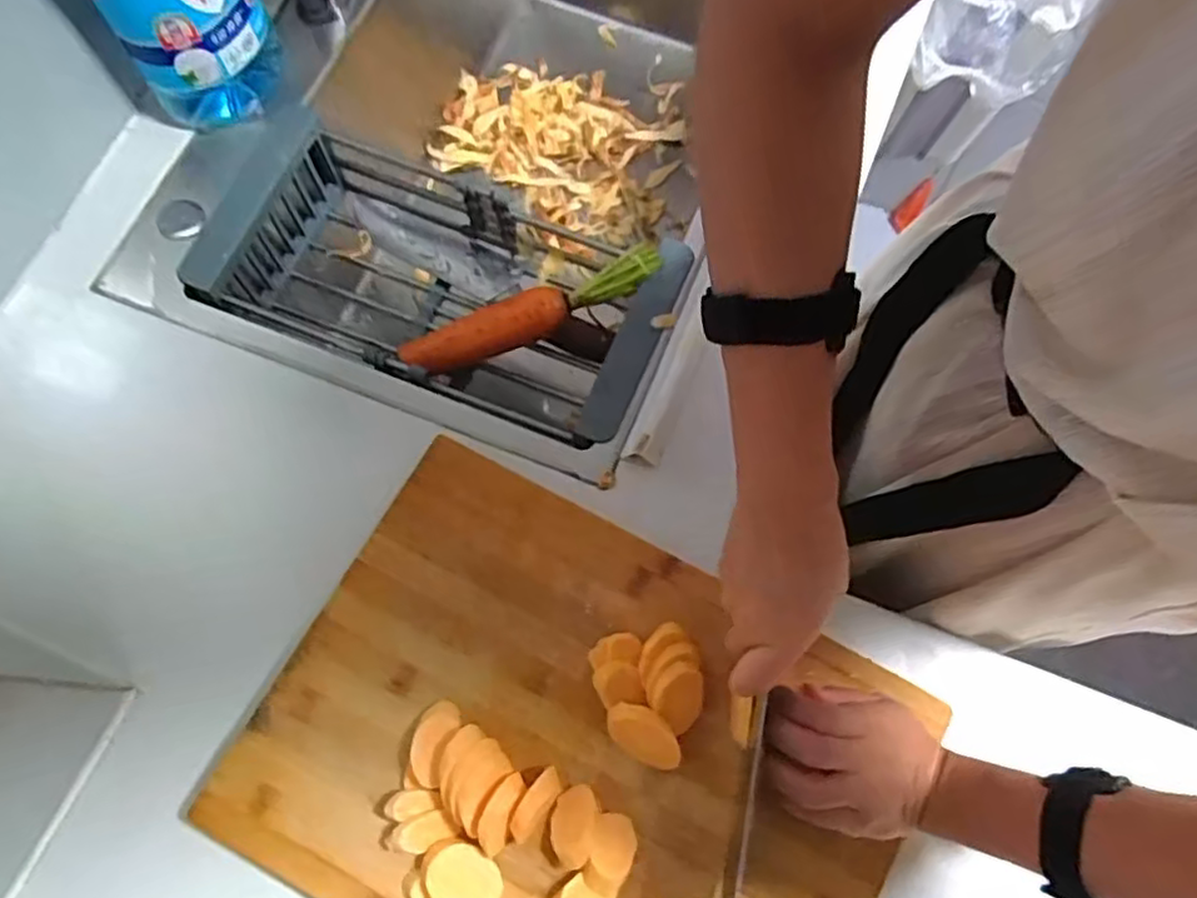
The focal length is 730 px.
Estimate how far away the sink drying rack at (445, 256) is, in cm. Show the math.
Edge pixels: (224, 197), (653, 356)
Real size: about 39.8 cm
Apparent size = sqrt((653 - 224)^2 + (356 - 197)^2) = 458 px
Distance from the camera = focal length * real size / apparent size = 730 * 39.8 / 458 = 63.4 cm
